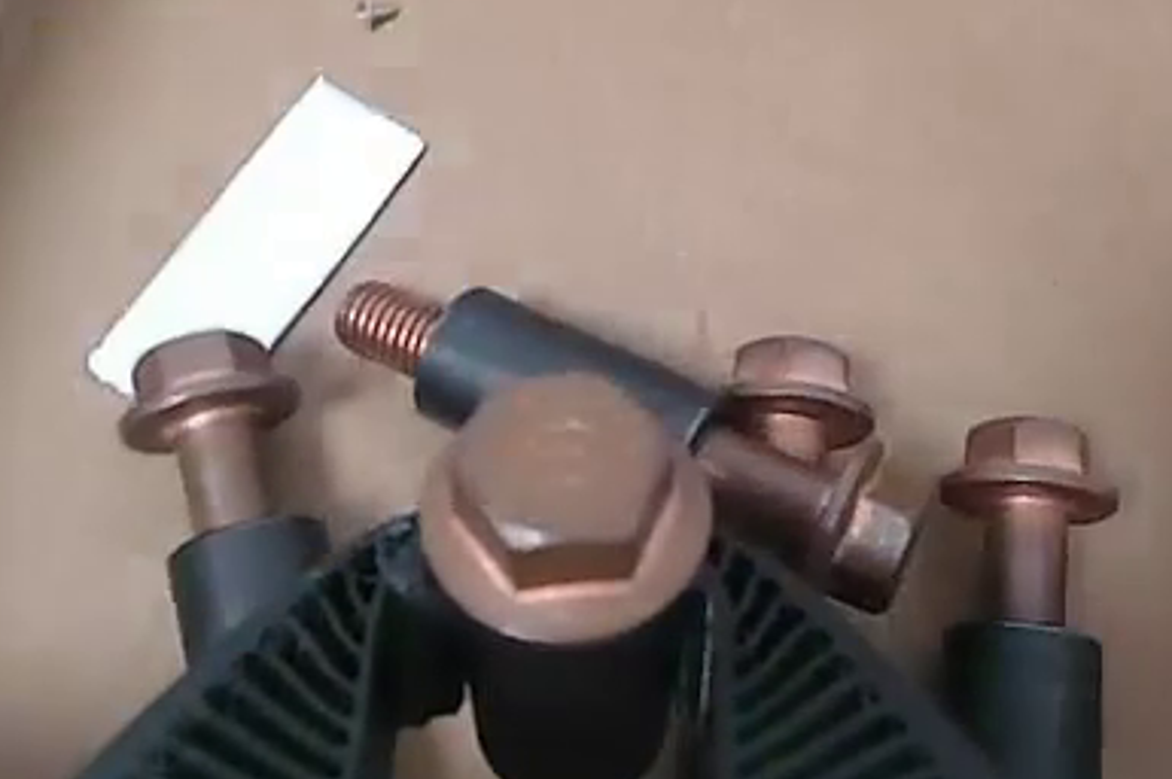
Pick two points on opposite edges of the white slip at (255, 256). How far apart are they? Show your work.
Actual span ≈ 1.9 cm
Edge pixels: (203, 214), (313, 302)
Span in the image = √((313 − 203)² + (302 − 214)²) = 141 px
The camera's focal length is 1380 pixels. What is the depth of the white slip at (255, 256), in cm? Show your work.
Distance = focal length × actual span ÷ span in the image = 1380 × 1.9 ÷ 141 = 18.6 cm
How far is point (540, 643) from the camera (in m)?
0.106
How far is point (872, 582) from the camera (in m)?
0.161
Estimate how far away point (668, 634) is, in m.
0.112
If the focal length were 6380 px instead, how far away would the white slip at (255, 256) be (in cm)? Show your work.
Distance = focal length × actual span ÷ span in the image = 6380 × 1.9 ÷ 141 = 86.0 cm
